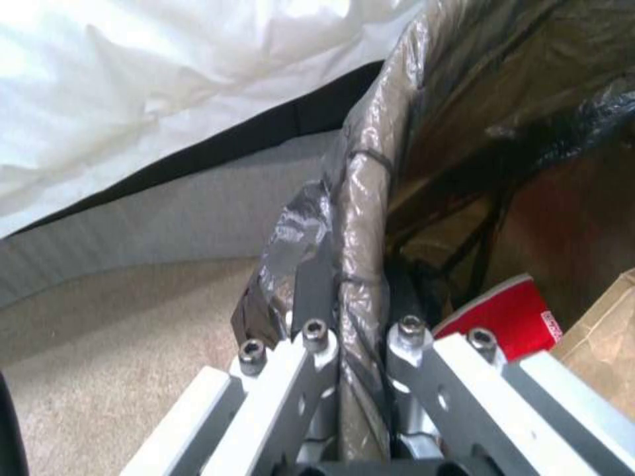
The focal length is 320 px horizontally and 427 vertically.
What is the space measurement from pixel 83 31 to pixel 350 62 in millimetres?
270

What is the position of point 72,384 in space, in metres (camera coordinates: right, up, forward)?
(-0.436, -0.195, 0.572)

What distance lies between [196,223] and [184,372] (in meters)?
0.197

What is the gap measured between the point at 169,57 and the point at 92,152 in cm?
14.1

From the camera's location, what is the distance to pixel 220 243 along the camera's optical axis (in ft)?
2.062

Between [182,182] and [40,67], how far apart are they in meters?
0.234

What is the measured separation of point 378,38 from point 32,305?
30.16 inches

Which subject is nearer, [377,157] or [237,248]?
[377,157]

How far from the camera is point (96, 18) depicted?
0.976ft

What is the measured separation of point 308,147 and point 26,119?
13.02 inches

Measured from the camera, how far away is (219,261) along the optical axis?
671 millimetres

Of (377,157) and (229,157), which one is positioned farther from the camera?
(229,157)

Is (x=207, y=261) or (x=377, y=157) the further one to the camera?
(x=207, y=261)

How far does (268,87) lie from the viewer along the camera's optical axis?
0.387 meters

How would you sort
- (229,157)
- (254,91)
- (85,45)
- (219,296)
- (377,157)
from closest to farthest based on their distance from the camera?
(377,157) → (85,45) → (254,91) → (229,157) → (219,296)

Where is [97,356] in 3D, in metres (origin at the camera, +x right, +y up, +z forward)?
(-0.405, -0.163, 0.593)

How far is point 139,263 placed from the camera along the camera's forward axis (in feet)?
2.216

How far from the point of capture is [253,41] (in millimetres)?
343

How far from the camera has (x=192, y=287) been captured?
25.29 inches

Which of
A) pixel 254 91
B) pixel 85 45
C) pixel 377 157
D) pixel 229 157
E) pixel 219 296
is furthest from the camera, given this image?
pixel 219 296

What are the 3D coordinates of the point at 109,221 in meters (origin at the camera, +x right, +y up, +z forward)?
(-0.379, 0.024, 0.589)

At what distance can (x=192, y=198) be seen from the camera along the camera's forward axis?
0.554 m

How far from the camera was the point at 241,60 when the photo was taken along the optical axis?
35.3 centimetres
